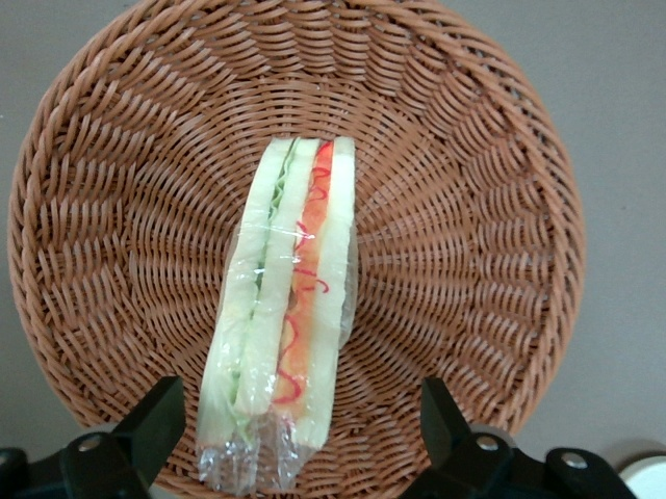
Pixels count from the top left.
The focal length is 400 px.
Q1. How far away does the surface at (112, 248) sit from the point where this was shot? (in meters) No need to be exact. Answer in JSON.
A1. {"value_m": 0.25}

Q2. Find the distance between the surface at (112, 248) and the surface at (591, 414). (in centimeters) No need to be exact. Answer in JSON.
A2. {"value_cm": 34}

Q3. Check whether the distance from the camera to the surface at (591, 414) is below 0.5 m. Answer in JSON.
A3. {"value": true}

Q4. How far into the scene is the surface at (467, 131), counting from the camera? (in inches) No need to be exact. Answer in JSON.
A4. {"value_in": 8}

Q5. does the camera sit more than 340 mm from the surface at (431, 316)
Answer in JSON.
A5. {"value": false}

